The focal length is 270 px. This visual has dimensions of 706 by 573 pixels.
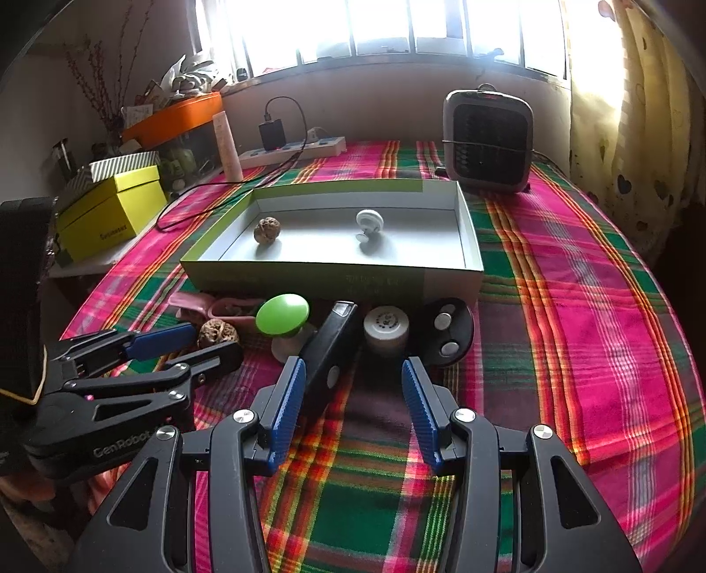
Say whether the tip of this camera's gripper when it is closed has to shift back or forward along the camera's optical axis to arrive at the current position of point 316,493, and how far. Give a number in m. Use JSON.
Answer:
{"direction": "back", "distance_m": 0.025}

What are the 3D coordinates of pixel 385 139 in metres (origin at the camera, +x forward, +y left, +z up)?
(0.573, -0.083, 0.376)

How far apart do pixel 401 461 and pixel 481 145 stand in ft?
1.080

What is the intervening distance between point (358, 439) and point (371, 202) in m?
0.236

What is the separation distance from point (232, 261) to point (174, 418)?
0.431ft

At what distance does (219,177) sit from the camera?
1.721 feet

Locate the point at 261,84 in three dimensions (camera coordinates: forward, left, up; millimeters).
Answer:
(512, 230, 541)

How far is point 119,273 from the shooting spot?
0.290 m

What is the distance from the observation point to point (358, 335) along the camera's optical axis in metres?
0.161

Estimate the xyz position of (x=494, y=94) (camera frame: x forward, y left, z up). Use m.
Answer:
(0.223, -0.171, 0.240)

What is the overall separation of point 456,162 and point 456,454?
329 mm

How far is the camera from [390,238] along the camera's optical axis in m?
0.242

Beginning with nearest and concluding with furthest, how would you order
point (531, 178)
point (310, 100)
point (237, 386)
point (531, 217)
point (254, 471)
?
point (254, 471)
point (237, 386)
point (531, 217)
point (531, 178)
point (310, 100)

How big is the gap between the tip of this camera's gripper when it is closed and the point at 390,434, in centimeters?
3.9

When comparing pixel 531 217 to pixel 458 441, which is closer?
pixel 458 441

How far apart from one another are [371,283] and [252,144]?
0.668 metres

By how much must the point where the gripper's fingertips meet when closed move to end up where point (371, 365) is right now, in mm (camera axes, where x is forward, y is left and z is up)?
(26, -11, -4)

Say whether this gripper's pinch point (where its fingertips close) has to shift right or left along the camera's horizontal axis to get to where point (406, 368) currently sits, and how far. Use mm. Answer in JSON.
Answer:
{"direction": "right", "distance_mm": 23}

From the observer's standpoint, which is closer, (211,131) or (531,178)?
(531,178)

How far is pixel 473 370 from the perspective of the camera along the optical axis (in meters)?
0.143

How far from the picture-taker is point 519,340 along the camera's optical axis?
0.150m

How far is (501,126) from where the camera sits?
236 millimetres

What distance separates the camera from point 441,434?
70 millimetres

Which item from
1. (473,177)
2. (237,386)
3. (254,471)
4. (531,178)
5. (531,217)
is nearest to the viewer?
(254,471)

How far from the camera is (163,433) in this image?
0.198 ft

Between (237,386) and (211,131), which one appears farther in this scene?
(211,131)

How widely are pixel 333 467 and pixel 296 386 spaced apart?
0.052m
